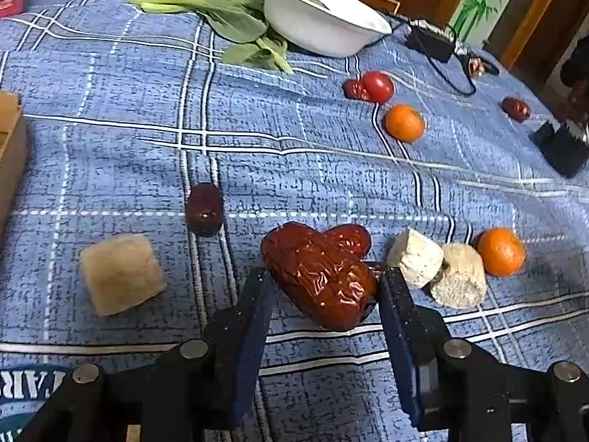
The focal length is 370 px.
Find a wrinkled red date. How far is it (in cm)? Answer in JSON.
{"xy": [322, 279], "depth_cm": 11.7}
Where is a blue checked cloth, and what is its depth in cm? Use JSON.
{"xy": [134, 110], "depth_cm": 21.6}
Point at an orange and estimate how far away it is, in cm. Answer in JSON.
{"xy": [500, 246], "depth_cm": 21.7}
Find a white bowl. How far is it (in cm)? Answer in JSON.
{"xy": [339, 29], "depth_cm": 32.7}
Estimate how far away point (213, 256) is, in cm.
16.6
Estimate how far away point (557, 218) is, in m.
0.316
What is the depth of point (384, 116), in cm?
31.9
